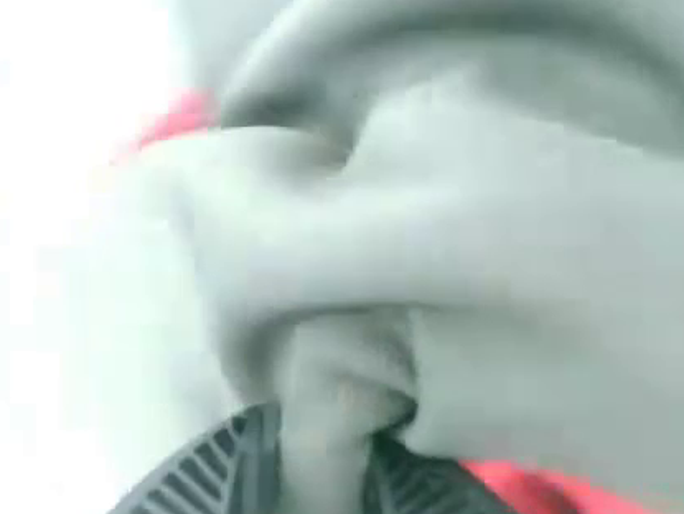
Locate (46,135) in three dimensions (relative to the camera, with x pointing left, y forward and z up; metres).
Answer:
(0.093, 0.240, 0.038)

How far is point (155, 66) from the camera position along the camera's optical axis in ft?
0.772

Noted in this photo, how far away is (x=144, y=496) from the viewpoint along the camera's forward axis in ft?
0.334

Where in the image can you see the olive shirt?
[567, 233]

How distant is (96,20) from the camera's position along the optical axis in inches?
9.32

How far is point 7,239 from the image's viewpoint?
243 mm

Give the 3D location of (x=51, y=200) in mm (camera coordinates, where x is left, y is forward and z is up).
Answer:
(93, 241, 18)

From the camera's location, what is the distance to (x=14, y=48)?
0.240m

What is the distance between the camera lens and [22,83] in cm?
24.1

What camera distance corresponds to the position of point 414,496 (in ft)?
0.339

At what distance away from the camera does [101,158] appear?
23.8 centimetres
